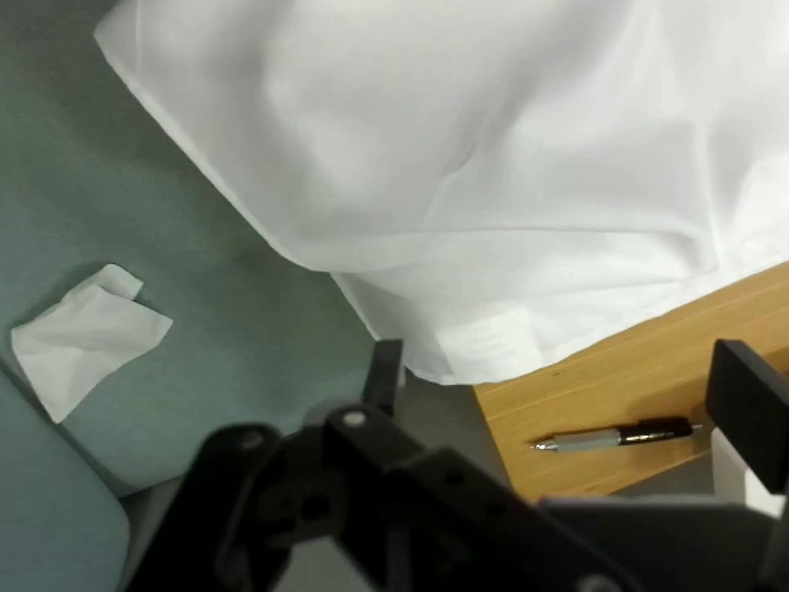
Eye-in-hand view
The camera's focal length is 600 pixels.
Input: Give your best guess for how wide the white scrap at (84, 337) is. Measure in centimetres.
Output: Around 12.7 cm.
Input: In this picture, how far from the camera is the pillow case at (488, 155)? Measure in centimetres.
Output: Around 32.6 cm.
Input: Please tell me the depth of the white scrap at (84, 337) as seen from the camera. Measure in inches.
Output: Around 23.7 in.
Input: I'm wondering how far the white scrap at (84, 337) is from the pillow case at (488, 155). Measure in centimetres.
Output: Around 48.4 cm.
